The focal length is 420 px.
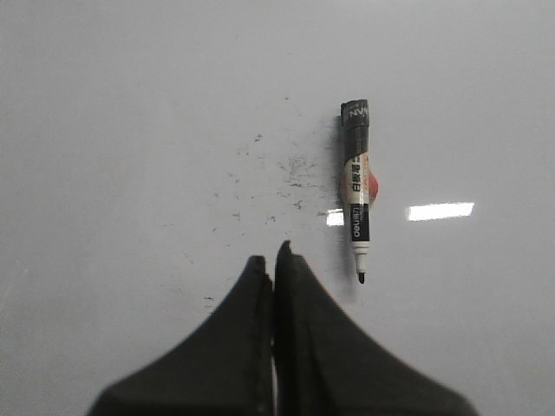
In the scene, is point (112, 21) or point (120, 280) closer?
point (120, 280)

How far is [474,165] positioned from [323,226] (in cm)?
13.0

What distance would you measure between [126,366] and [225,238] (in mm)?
123

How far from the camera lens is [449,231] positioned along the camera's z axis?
0.334 m

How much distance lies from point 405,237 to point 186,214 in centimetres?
17.6

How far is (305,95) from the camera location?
1.170 feet

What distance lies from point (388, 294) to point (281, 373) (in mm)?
256

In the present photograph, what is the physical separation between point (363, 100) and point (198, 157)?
0.141m

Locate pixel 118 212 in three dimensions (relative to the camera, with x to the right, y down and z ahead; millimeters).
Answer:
(-130, 19, 348)

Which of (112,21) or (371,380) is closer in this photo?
(371,380)

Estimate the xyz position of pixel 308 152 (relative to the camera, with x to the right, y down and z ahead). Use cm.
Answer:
(2.5, -3.0, 35.0)

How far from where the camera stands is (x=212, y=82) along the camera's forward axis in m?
0.362

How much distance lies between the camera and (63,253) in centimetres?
34.5

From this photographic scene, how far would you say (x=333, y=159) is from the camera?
348mm

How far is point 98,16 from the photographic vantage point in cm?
37.5

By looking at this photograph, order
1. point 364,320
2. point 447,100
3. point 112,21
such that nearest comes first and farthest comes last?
point 364,320 < point 447,100 < point 112,21

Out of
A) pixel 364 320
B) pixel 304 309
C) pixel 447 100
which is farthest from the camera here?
pixel 447 100

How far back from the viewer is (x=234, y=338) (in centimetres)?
7.3

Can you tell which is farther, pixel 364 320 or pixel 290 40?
pixel 290 40

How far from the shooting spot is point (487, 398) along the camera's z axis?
315mm

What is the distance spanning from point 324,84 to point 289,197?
0.100 m

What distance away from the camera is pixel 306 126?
0.353m

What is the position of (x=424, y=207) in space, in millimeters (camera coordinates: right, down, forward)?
(116, 15, 339)
